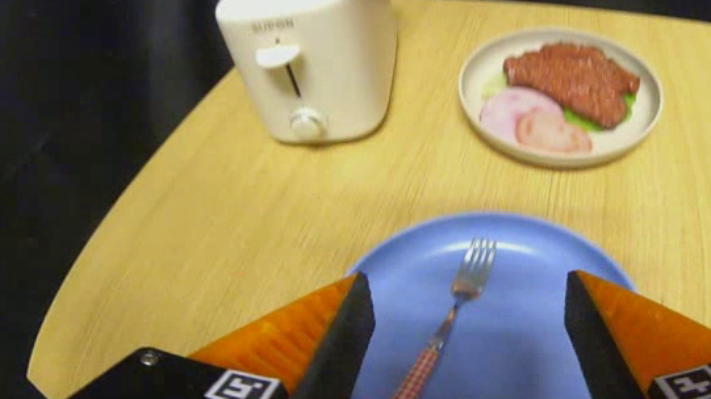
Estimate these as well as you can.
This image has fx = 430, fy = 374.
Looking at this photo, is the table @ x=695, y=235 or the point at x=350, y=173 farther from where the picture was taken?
the point at x=350, y=173
